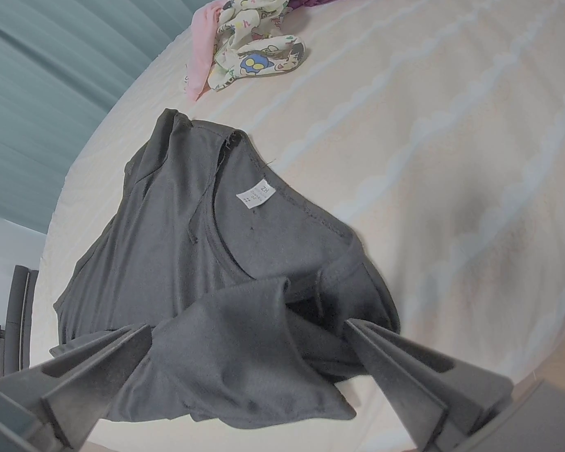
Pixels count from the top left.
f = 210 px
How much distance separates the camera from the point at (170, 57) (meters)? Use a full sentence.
Relative to the camera, the point at (170, 57) sits at a depth of 0.585m.
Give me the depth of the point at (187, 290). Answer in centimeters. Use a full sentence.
The point at (187, 290) sits 17.8cm from the camera.
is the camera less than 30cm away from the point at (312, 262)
yes
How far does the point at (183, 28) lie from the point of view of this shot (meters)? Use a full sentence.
The point at (183, 28) has a depth from the camera of 0.940m.
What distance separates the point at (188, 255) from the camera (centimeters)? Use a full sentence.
Along the camera's viewing axis, the point at (188, 255) is 19.2cm out.
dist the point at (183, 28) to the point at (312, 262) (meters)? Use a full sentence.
The distance from the point at (183, 28) to the point at (312, 262) is 1.636m.
